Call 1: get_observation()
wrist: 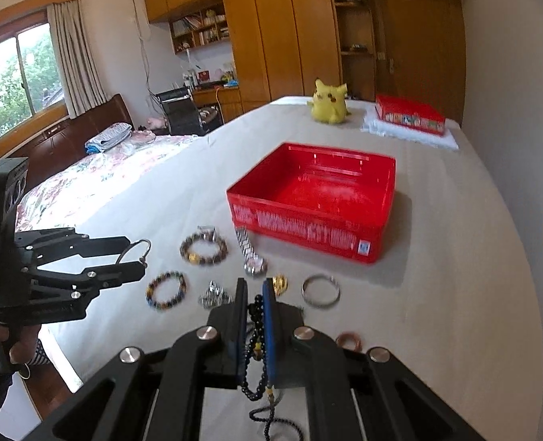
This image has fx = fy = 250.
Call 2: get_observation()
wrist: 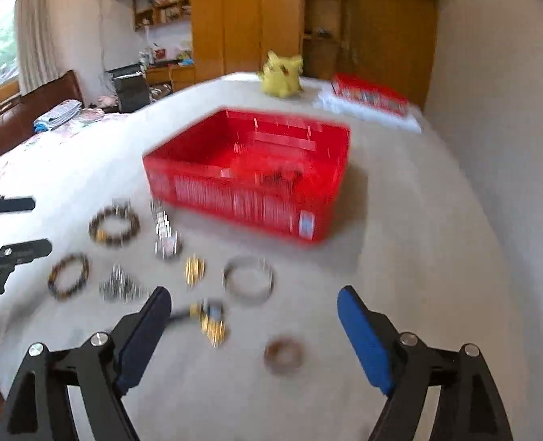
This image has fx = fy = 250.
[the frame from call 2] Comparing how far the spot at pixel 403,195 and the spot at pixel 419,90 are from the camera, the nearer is the spot at pixel 403,195.
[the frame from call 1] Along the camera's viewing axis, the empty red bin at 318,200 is 18.3 inches out.
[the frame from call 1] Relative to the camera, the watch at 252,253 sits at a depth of 14.5 inches.
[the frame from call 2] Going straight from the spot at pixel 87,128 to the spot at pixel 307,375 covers 91.2 inches.
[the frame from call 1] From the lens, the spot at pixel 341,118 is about 31.8 inches away.
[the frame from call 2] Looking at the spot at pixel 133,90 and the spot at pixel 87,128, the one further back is the spot at pixel 133,90.
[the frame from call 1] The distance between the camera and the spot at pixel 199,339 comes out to 2.8 inches.
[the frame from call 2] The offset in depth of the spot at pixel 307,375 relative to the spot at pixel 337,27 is -60.8 inches.
